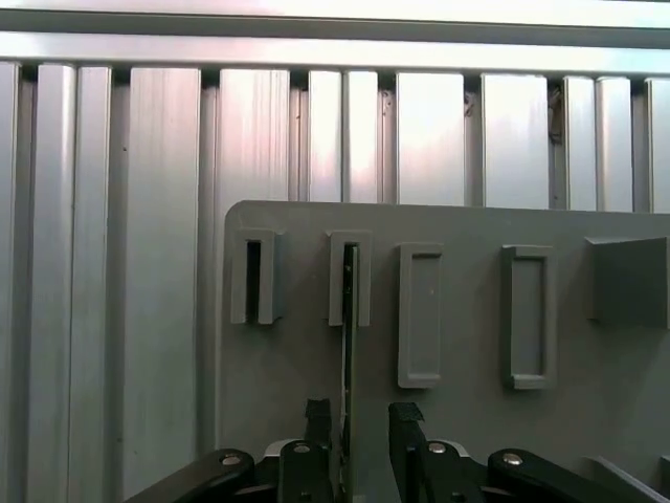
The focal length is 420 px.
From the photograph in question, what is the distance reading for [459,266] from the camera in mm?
178

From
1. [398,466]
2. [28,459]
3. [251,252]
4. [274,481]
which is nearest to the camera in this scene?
[274,481]

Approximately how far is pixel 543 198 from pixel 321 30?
0.417 feet

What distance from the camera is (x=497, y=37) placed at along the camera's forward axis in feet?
0.63

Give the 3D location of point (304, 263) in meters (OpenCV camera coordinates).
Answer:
(-0.012, 0.002, 0.176)

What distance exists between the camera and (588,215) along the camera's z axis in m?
0.18

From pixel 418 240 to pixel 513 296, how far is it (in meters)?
0.04

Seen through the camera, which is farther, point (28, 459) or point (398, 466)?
point (28, 459)

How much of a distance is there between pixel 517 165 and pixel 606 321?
7.7 centimetres

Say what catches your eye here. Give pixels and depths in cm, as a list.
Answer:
- grey tray [472,420]: 17.7 cm

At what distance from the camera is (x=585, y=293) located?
0.18m

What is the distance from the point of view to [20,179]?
18.1cm

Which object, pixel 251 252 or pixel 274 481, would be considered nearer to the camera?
pixel 274 481

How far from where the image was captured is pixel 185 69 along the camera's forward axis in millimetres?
185

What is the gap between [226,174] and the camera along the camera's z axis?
184mm

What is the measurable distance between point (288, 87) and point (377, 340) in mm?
119

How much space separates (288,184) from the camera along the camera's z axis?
186 millimetres

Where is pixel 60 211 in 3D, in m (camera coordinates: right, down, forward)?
(-0.120, -0.020, 0.181)
